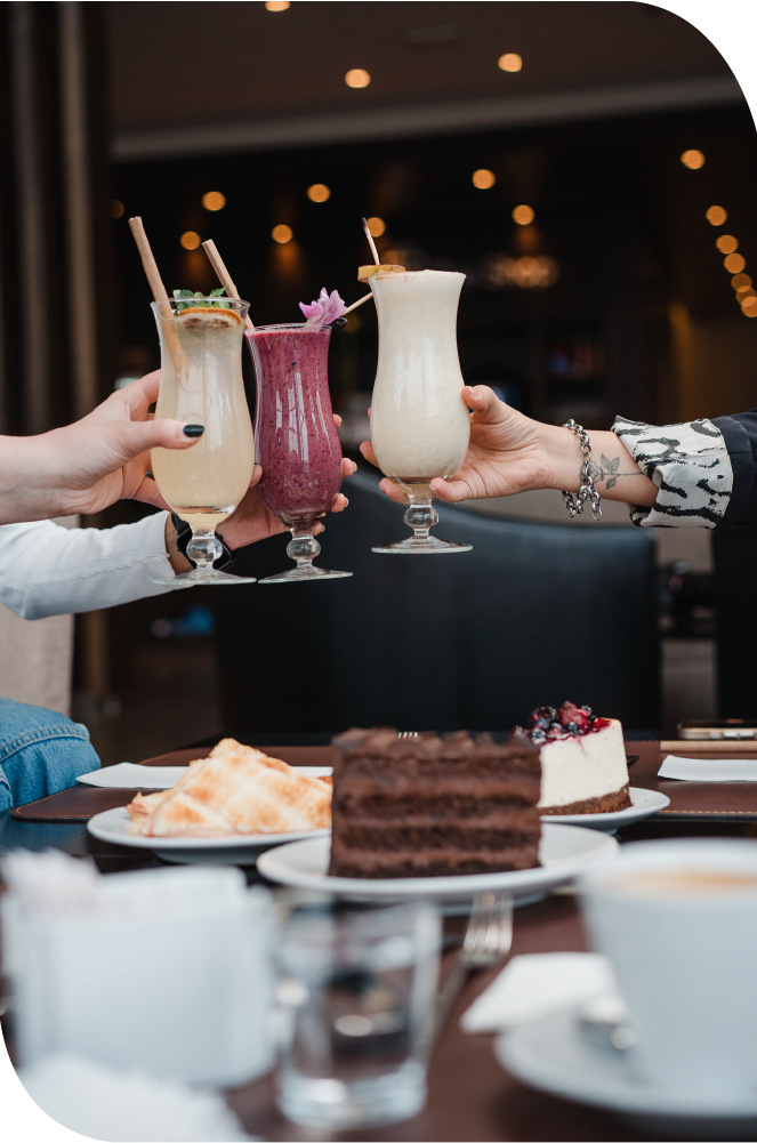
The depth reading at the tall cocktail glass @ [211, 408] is 135.6 centimetres.
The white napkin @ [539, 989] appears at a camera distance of 80.3 centimetres.
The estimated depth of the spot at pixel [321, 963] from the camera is 70.7 centimetres.
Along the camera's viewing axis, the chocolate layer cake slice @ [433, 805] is 94.8 centimetres out.
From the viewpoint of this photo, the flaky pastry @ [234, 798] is 108.5 centimetres away.
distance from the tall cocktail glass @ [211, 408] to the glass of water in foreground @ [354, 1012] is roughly 72.4 centimetres
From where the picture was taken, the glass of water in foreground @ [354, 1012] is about 71.0 centimetres away.
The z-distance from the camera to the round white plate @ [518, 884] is 91.4 centimetres.
